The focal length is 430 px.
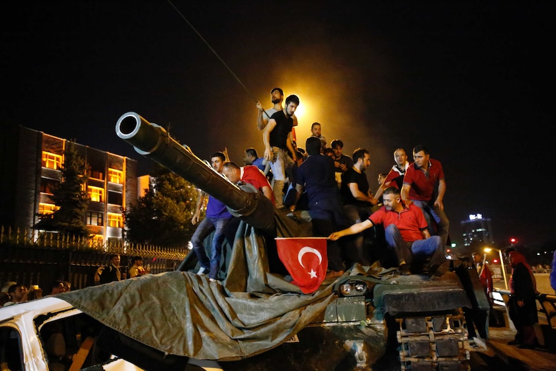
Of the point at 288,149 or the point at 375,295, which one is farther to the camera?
the point at 288,149

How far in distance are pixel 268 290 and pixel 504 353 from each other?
6.29m

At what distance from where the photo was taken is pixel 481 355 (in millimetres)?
8969

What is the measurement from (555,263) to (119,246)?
13.2 m

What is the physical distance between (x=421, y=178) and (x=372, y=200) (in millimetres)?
978

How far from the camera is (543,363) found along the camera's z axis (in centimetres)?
759

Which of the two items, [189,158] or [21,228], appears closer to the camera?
[189,158]

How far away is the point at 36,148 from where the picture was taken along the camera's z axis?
37.7m

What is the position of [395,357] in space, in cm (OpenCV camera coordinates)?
(144, 210, 526)

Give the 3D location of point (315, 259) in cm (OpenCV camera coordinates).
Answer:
(45, 89, 517)

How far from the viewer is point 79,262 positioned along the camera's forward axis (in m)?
13.2

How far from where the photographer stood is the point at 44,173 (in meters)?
38.2

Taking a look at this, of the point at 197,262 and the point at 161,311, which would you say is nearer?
the point at 161,311

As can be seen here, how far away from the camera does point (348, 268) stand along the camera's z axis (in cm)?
580

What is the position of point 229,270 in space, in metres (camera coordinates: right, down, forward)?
(-0.58, 1.02, 5.16)

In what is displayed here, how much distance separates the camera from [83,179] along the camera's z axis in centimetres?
2758

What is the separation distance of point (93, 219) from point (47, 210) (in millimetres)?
5625

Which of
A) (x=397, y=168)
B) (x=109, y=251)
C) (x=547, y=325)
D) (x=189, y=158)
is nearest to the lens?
(x=189, y=158)

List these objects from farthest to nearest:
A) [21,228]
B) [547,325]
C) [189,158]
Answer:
1. [21,228]
2. [547,325]
3. [189,158]

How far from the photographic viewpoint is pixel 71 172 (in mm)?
27047

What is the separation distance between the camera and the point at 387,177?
333 inches

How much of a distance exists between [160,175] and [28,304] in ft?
79.9

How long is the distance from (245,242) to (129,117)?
2.38m
